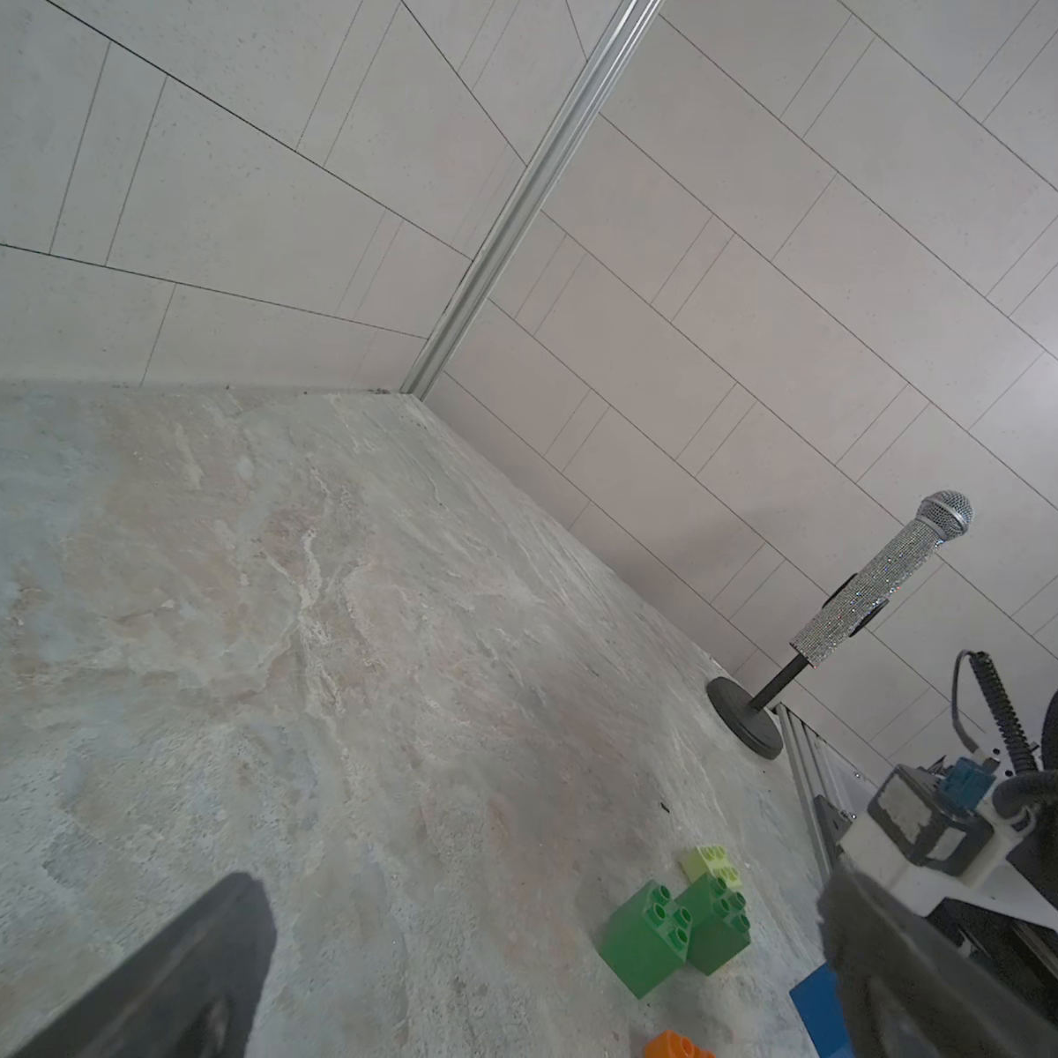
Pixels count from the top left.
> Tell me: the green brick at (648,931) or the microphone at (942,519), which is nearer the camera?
the green brick
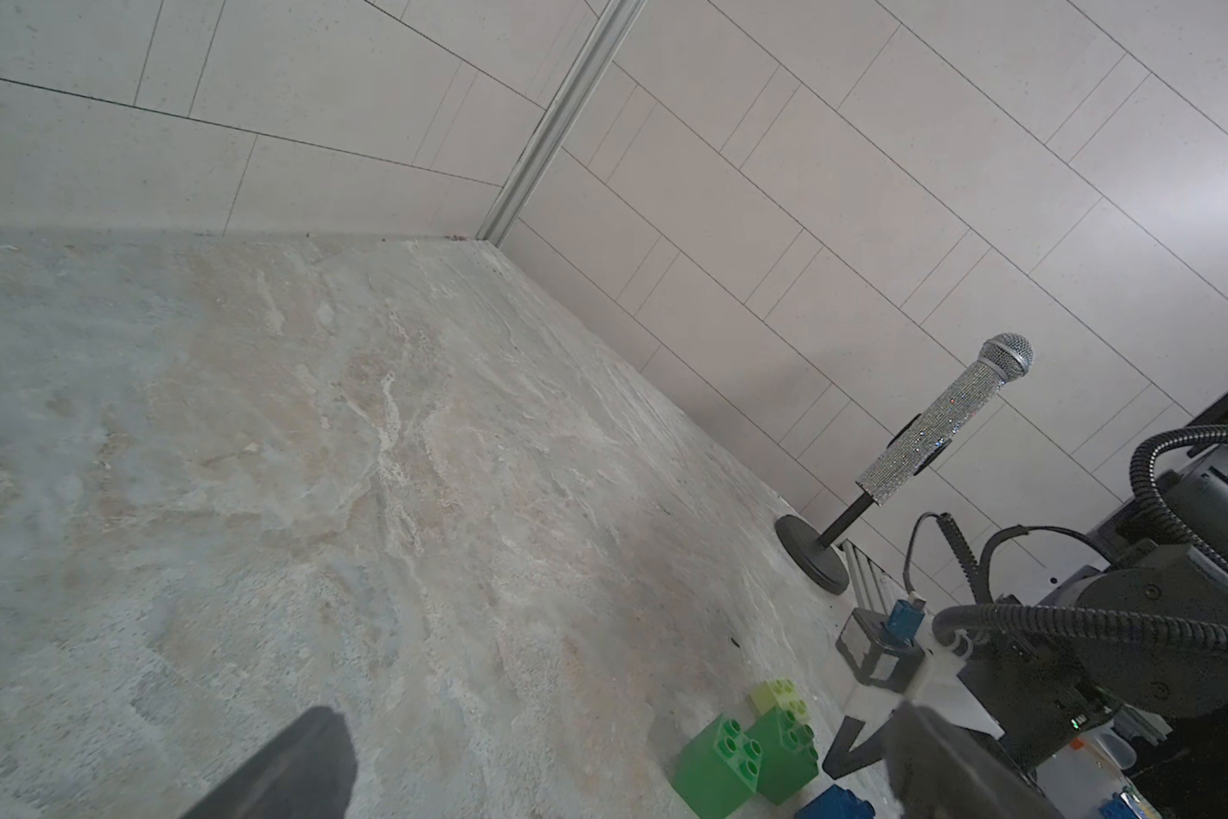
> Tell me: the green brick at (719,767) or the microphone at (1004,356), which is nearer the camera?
the green brick
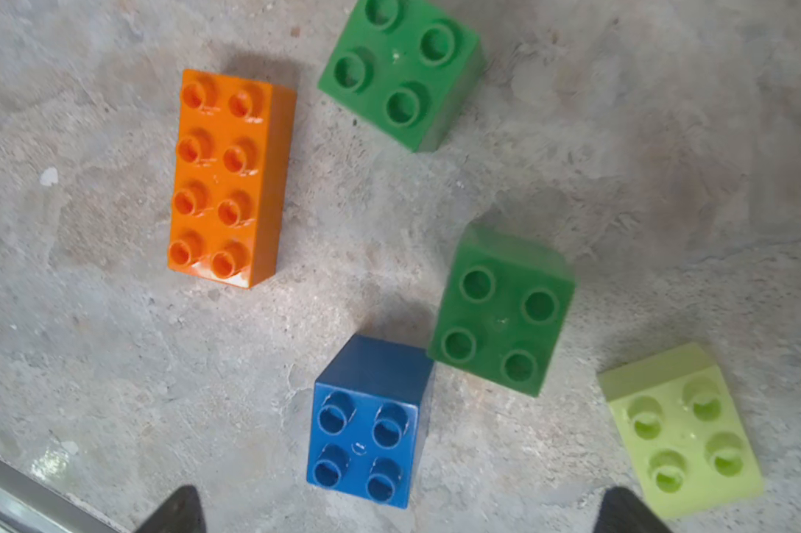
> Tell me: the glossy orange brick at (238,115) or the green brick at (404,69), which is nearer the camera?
the green brick
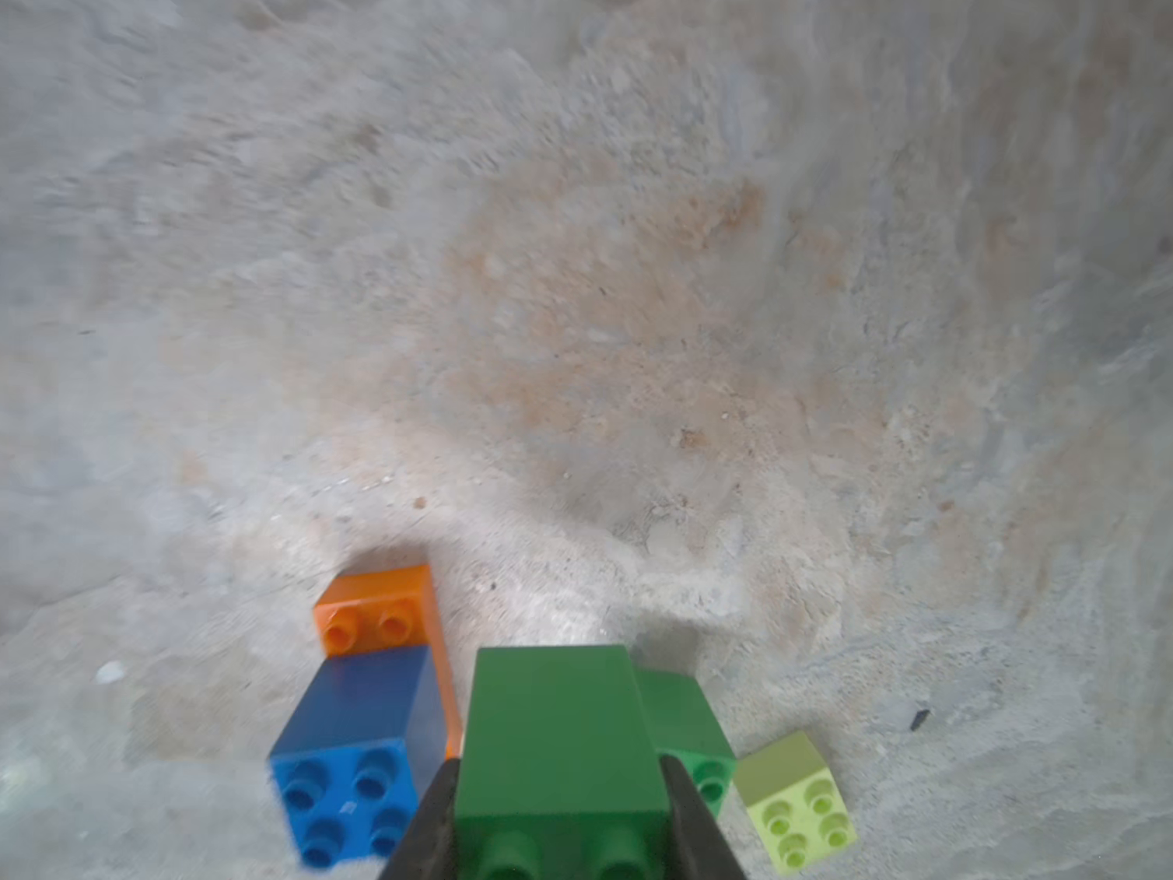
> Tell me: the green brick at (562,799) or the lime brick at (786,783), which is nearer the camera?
the green brick
